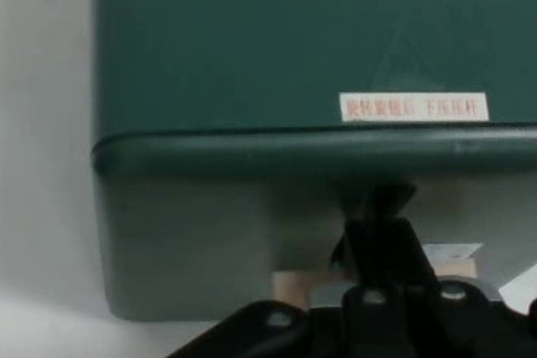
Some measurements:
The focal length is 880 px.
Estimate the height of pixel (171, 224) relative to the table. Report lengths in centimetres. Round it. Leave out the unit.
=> 12
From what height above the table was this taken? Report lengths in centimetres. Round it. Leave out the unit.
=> 32
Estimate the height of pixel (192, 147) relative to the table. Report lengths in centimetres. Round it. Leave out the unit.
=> 16
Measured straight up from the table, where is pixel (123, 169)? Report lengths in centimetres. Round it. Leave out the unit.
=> 16
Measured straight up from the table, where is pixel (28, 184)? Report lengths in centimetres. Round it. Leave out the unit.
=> 0
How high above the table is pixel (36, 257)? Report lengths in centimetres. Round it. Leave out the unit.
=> 0
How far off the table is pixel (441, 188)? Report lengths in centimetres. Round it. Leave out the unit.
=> 15
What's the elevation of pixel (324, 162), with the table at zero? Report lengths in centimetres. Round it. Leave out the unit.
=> 16
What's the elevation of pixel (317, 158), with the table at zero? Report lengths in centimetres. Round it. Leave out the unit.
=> 16
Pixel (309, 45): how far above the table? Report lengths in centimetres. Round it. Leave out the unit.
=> 16
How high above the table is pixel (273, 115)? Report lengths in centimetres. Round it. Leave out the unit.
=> 16
